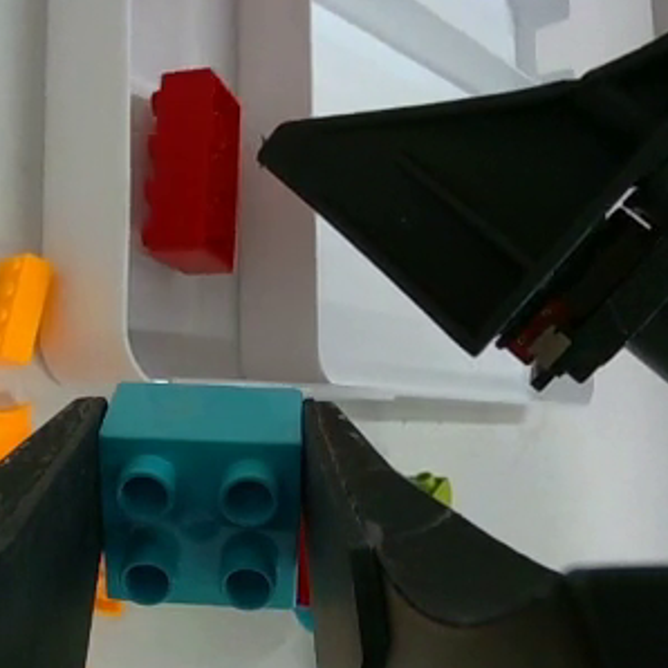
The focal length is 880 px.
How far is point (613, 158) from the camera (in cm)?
19.8
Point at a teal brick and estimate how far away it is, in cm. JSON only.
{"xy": [198, 501], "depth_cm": 13.2}
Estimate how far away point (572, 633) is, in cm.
3.9
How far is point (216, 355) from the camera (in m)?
0.327
